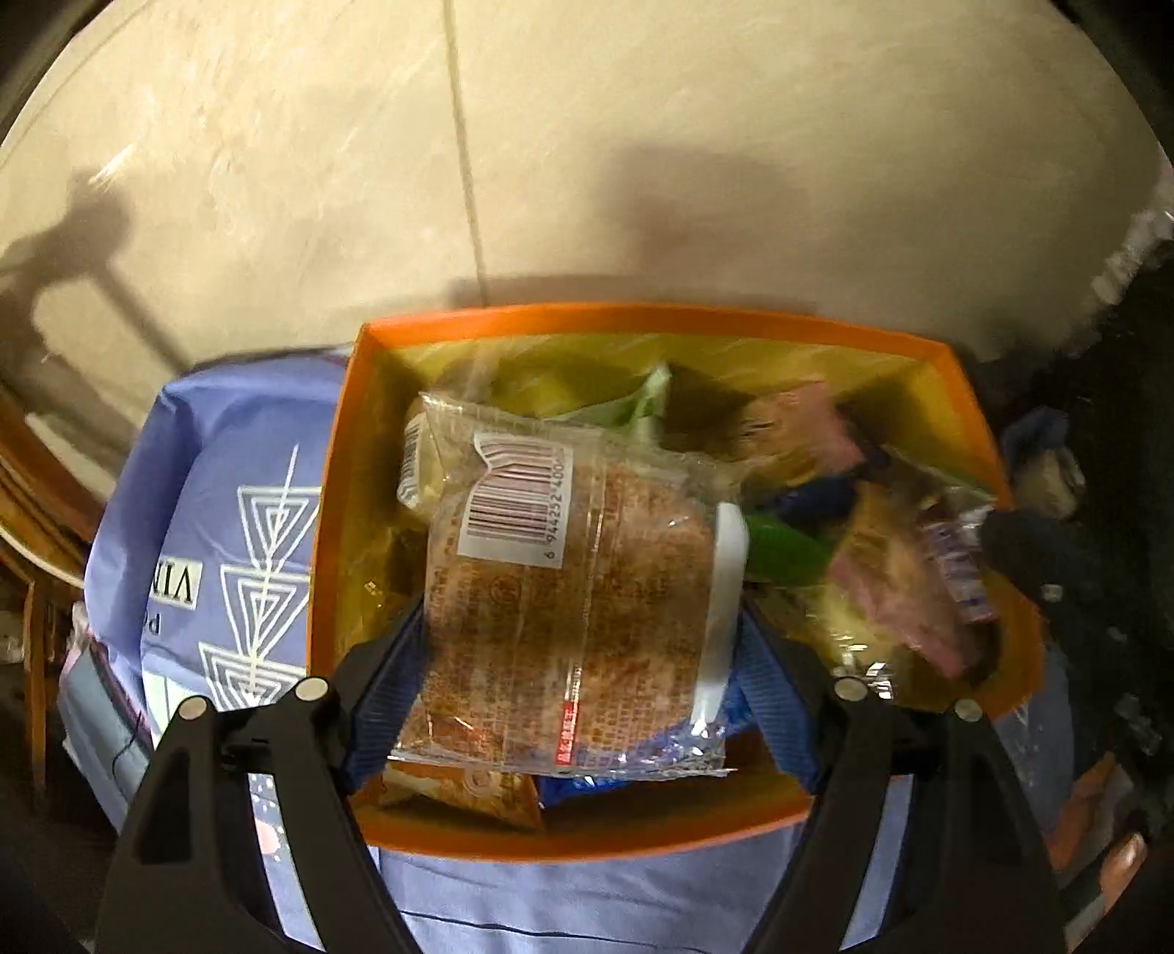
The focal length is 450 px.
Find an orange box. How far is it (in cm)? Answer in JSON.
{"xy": [572, 356], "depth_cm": 21.9}
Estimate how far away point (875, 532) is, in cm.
16.2
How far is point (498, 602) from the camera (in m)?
0.09
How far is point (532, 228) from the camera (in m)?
0.23
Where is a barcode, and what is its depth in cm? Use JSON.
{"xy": [515, 511], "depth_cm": 9.8}
